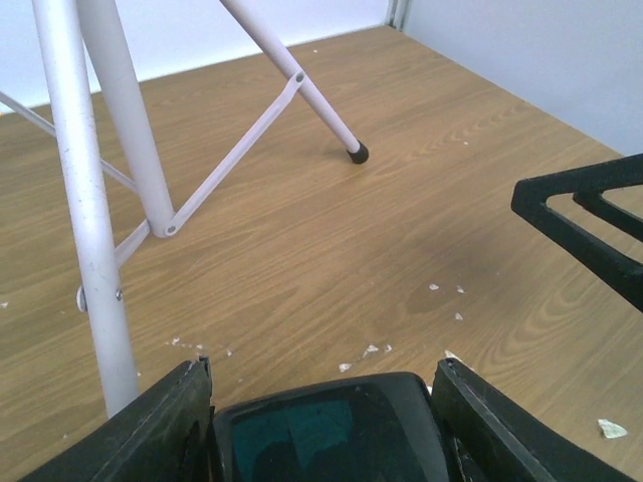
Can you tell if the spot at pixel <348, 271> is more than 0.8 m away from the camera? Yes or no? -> no
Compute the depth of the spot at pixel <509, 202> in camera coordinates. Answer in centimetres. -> approximately 40.4 cm
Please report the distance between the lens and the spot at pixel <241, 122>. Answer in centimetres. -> approximately 45.8 cm
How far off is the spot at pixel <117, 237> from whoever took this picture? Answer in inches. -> approximately 13.1 in
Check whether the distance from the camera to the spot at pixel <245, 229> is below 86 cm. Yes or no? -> yes
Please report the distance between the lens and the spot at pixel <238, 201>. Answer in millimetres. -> approximately 373 mm
